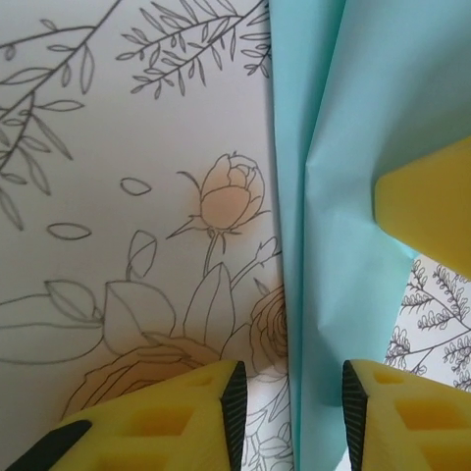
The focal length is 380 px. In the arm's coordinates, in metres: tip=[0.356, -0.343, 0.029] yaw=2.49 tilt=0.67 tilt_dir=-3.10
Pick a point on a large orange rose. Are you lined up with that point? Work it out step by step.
Large orange rose: pixel (268, 329)
Where the gripper would land if it went straight down: (275, 363)
Offset right in the picture ≈ -0.002 m
Offset up in the picture ≈ 0.010 m
Picture right, in the arm's axes = (cos(yaw), sin(yaw)) = (cos(2.49), sin(2.49)) = (-0.795, 0.606)
Picture up, in the arm's axes = (-sin(yaw), cos(yaw)) = (-0.606, -0.795)
Move = offset right × picture right + offset up × picture up = -0.002 × (-0.795, 0.606) + 0.010 × (-0.606, -0.795) = (-0.004, -0.009) m
Target = tip + move = (0.356, -0.343) + (-0.004, -0.009) = (0.352, -0.352) m
Distance to move = √((-0.004)² + (-0.009)²) = 0.010 m
Lined up (within 0.02 m)? 0.010 < 0.02, so yes
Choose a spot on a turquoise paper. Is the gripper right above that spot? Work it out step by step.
Turquoise paper: pixel (423, 74)
Where the gripper would land if it went straight down: (275, 363)
Offset right in the picture ≈ 0.031 m
Offset up in the picture ≈ 0.074 m
Picture right, in the arm's axes = (cos(yaw), sin(yaw)) = (cos(2.49), sin(2.49)) = (-0.795, 0.606)
Picture up, in the arm's axes = (-sin(yaw), cos(yaw)) = (-0.606, -0.795)
Move = offset right × picture right + offset up × picture up = 0.031 × (-0.795, 0.606) + 0.074 × (-0.606, -0.795) = (-0.069, -0.040) m
Target = tip + move = (0.356, -0.343) + (-0.069, -0.040) = (0.287, -0.383) m
Distance to move = √((-0.069)² + (-0.040)²) = 0.080 m
Lined up (within 0.02 m)? 0.080 ≥ 0.02, so no
